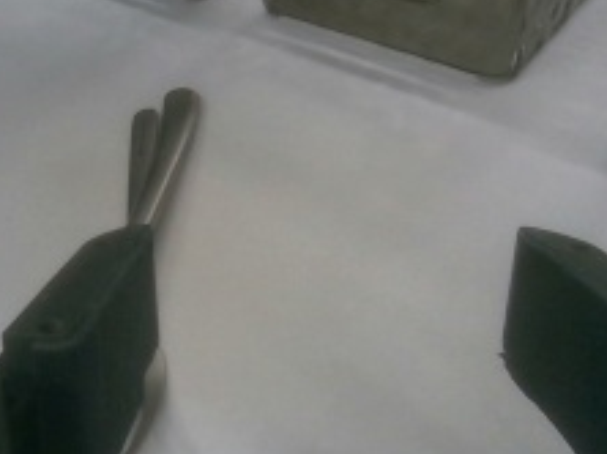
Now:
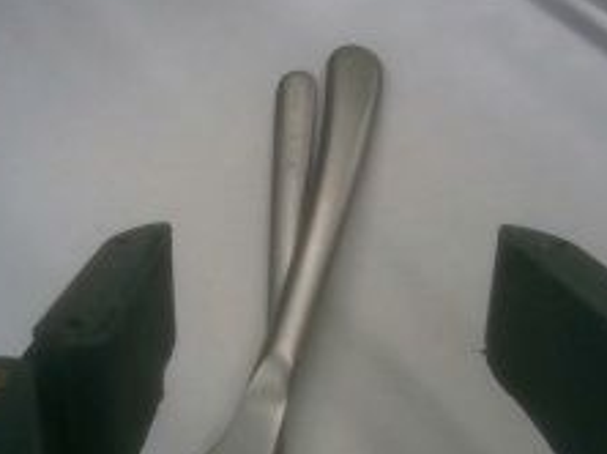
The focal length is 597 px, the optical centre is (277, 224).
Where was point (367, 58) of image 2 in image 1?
[189, 92]
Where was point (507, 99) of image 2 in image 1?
[279, 99]
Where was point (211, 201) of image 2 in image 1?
[87, 185]
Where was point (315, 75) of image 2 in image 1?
[157, 109]
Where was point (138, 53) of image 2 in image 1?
[35, 118]
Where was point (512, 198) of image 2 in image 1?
[285, 145]
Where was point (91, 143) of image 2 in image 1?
[0, 171]
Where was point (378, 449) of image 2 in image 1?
[205, 293]
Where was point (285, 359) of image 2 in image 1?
hidden
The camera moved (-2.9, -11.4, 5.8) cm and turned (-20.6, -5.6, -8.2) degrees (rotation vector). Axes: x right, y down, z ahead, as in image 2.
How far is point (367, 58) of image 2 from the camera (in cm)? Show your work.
Match in image 1: (189, 92)
Lens distortion: small
Without the rotation = (189, 92) rotated by (20.6, 5.6, 8.2) degrees = (279, -171)
Shift in y = -171 - 58 = -229 px
Pixels from centre = -171 - 224 = -395 px
Depth = (focal length × move down - pixels from centre × move ahead) / shift = (597 × (-11.4) - (-395) × 5.8) / (-229) = (-6805.8 - (-2291)) / (-229) = -4514.8 / (-229) = 19.7 cm
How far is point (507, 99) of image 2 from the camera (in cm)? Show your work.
Match in image 1: (279, 99)
Lens distortion: small
Without the rotation = (279, 99) rotated by (20.6, 5.6, 8.2) degrees = (381, -150)
Shift in y = -150 - 99 = -249 px
Pixels from centre = -150 - 224 = -374 px
Depth = (focal length × move down - pixels from centre × move ahead) / shift = (597 × (-11.4) - (-374) × 5.8) / (-249) = (-6805.8 - (-2169.2)) / (-249) = -4636.6 / (-249) = 18.6 cm
